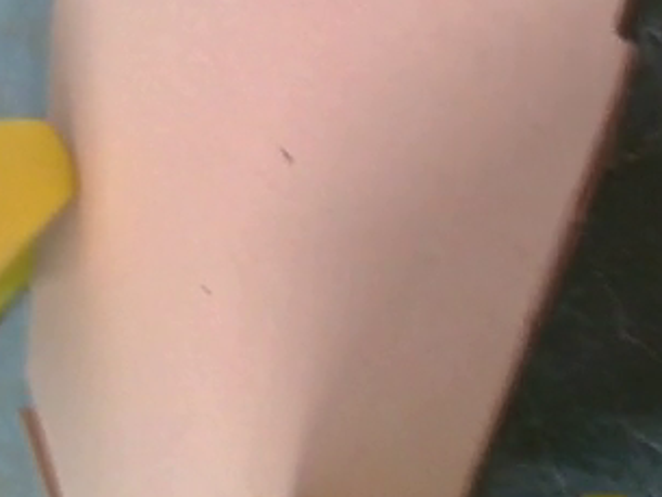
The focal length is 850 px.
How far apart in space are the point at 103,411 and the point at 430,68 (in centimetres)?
11.7

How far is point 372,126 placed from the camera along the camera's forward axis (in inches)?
3.12

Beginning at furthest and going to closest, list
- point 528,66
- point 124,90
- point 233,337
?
point 124,90
point 233,337
point 528,66

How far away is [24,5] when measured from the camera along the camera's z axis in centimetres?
38.1

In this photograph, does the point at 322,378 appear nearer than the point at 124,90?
Yes

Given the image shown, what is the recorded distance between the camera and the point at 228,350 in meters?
0.112

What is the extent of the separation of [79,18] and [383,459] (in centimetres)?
11.5

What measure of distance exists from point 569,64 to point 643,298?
2.03 inches

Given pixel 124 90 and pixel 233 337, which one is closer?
pixel 233 337

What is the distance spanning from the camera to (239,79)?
4.14 inches

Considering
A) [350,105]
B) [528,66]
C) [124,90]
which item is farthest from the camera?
[124,90]

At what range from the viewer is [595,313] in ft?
0.353

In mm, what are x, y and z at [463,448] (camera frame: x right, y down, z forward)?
(11, 17, 72)

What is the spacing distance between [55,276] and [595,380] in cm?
12.9

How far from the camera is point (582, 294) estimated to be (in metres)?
0.109

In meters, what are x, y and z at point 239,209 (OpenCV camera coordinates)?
(-0.011, -0.005, 0.108)

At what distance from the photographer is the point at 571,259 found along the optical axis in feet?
0.364

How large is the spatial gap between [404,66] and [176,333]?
6.8 cm

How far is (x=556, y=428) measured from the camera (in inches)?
4.56

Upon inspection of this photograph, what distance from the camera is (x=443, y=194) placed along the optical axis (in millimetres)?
71

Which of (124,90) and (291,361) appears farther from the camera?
(124,90)

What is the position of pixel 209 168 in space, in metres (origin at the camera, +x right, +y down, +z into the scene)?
(-0.016, -0.011, 0.115)
